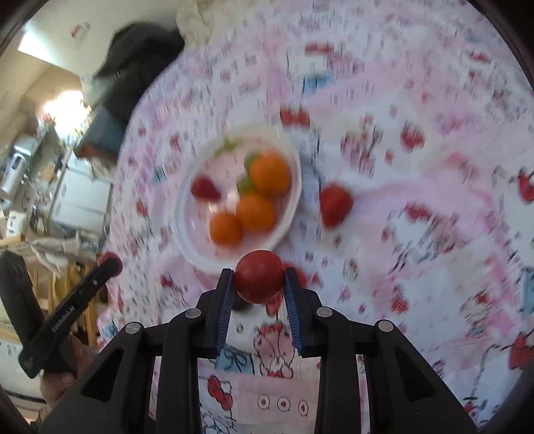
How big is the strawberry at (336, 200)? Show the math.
True size ~ 3.6 cm
Opposite edges: (336, 183), (337, 225)
Size in pixels = sqrt((337 - 336)**2 + (225 - 183)**2) = 42 px
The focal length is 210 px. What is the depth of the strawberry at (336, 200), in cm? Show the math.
Distance from the camera = focal length * true size / size in pixels = 210 * 3.6 / 42 = 18.0 cm
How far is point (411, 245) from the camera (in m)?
0.13
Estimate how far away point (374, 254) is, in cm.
14.9
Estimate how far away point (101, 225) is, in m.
2.02
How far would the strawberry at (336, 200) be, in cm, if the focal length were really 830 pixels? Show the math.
Distance from the camera = focal length * true size / size in pixels = 830 * 3.6 / 42 = 71.1 cm
